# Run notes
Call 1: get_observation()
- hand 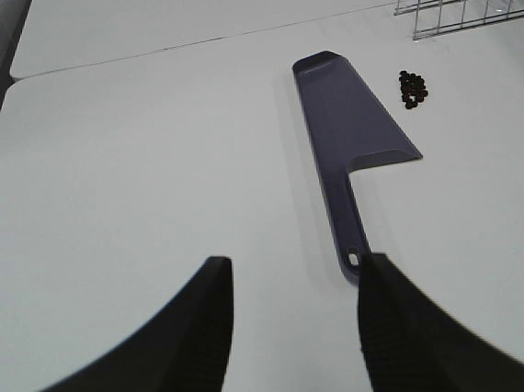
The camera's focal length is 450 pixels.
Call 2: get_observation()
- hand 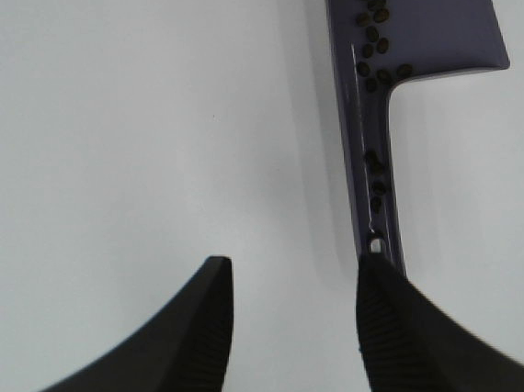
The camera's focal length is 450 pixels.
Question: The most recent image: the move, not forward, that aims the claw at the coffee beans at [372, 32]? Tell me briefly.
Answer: Translate 5.8 cm to the right and 4.9 cm up.

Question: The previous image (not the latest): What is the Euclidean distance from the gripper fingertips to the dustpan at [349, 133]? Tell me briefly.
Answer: 41.6 cm.

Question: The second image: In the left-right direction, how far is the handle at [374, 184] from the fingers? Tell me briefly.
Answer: Should be 6.0 cm to the right.

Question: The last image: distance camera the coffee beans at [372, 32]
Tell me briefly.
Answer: Roughly 31.1 cm from the viewpoint.

